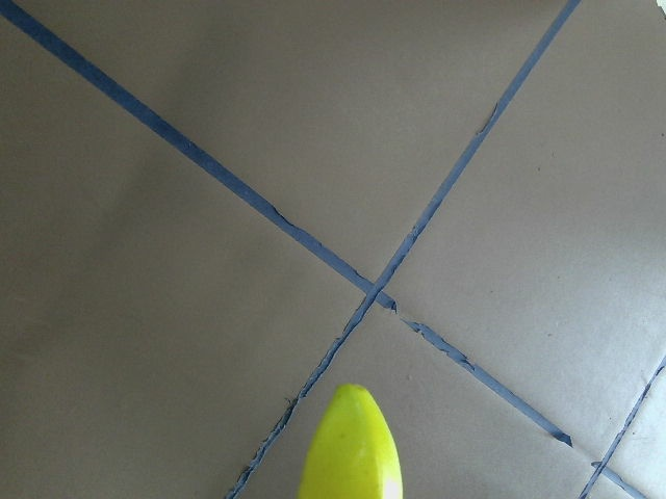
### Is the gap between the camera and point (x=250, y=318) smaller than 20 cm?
no

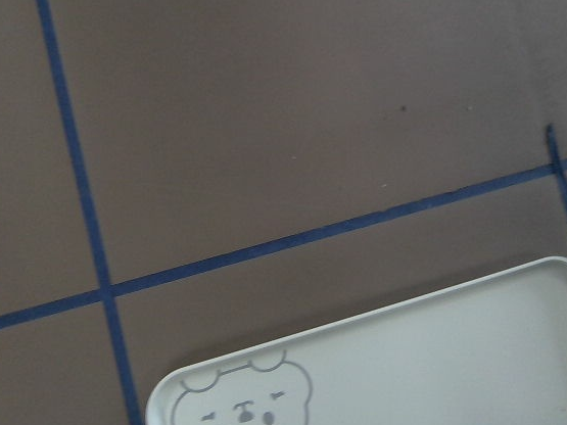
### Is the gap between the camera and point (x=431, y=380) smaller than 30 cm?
no

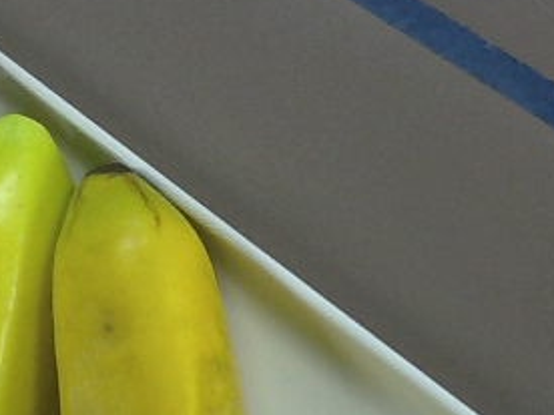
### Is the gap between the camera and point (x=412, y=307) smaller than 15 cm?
no

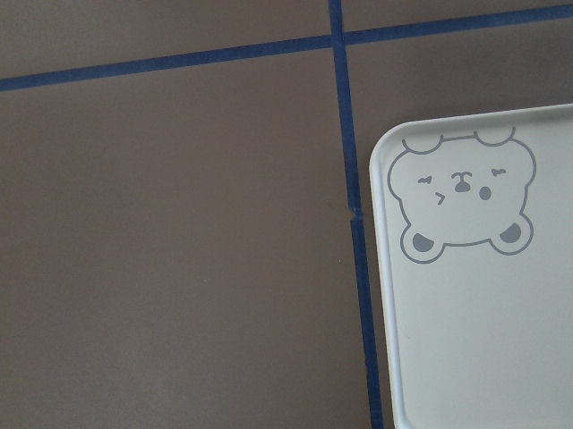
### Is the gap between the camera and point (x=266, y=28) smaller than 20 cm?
no

